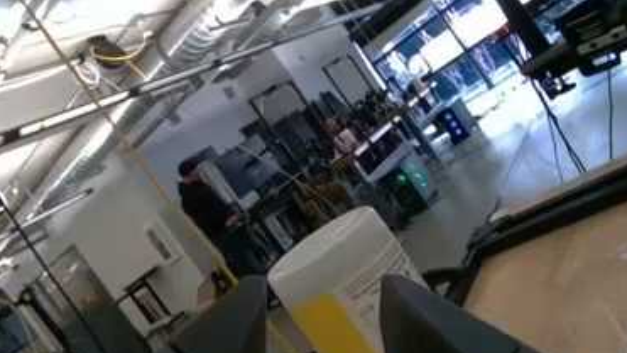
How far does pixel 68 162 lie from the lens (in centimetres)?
489.9

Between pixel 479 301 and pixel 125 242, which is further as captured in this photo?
pixel 125 242

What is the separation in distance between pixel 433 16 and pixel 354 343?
5213 millimetres

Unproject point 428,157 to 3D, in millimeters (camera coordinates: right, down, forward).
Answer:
(1069, -170, 5280)

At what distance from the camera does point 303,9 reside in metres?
5.441

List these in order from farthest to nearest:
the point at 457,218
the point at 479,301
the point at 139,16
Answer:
the point at 139,16 > the point at 457,218 > the point at 479,301

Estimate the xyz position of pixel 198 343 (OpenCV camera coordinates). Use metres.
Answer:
(-0.016, 0.023, 0.072)

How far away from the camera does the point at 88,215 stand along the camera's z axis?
17.105 feet

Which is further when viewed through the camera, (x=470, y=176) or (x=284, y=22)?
(x=284, y=22)

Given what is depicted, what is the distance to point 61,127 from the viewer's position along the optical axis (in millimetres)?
4203

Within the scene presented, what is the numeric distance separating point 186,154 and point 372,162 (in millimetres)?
1801

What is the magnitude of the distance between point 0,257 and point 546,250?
5.103 m

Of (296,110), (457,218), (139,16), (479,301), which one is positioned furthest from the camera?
(296,110)

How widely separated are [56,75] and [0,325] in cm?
235.6

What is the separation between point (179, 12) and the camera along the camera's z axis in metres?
4.797

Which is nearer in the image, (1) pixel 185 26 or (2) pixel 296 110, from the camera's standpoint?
(1) pixel 185 26

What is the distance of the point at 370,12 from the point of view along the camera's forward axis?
541.5cm

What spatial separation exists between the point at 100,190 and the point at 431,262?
331.7 cm

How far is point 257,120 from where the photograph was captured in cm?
537.3

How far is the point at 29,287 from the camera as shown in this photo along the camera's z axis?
290.3 cm

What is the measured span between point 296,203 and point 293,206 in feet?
0.149

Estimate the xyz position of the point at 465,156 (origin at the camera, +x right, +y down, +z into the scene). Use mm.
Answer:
(1441, -189, 5386)

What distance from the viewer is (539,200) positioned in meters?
0.839
